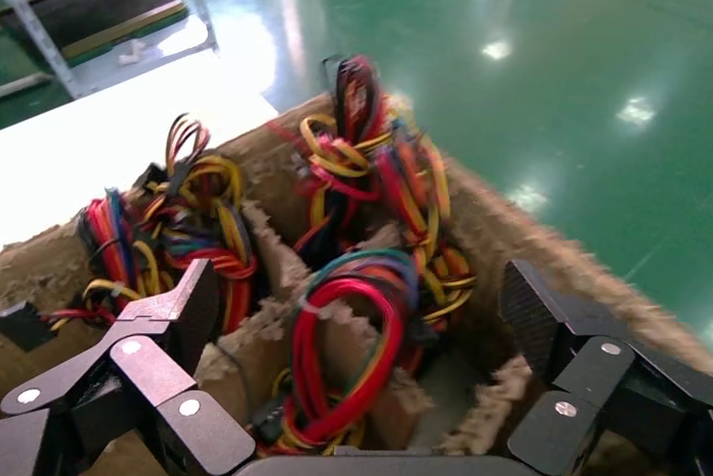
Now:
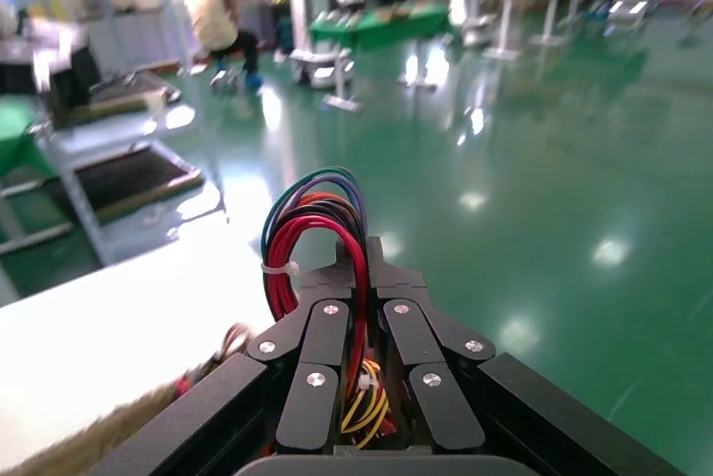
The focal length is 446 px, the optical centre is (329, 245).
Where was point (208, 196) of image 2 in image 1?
[193, 30]
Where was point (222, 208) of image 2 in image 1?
[212, 45]
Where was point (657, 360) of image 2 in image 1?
[683, 223]
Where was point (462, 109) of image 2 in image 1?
out of view
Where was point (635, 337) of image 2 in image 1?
[663, 199]
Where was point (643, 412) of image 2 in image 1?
[659, 274]
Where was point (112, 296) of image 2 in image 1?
[76, 134]
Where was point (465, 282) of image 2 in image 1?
[483, 139]
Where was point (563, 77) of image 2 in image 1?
out of view
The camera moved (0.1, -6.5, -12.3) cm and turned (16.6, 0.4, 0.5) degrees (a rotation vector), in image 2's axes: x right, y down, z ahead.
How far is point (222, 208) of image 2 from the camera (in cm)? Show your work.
Same point in image 1: (212, 45)
Lens distortion: small
With the camera's turn undone = (212, 45) rotated by (-16.6, -0.4, -0.5) degrees = (217, 187)
Shift in y = 187 - 208 = -21 px
Pixels from centre = 187 - 245 = -58 px
Depth = (focal length · move down - pixels from centre · move ahead) / shift = (446 · (-6.5) - (-58) · (-12.3)) / (-21) = (-2899 - 713.4) / (-21) = -3612.4 / (-21) = 172.0 cm
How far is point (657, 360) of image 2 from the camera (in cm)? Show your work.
Same point in image 1: (683, 223)
Lens distortion: small
With the camera's turn undone = (683, 223) rotated by (-16.6, -0.4, -0.5) degrees = (688, 351)
Shift in x = 688 - 657 = 31 px
Pixels from centre = 688 - 329 = 359 px
Depth = (focal length · move right - pixels from centre · move ahead) / shift = (446 · 0.1 - 359 · (-12.3)) / 31 = (44.6 - (-4415.7)) / 31 = 4460.3 / 31 = 143.9 cm
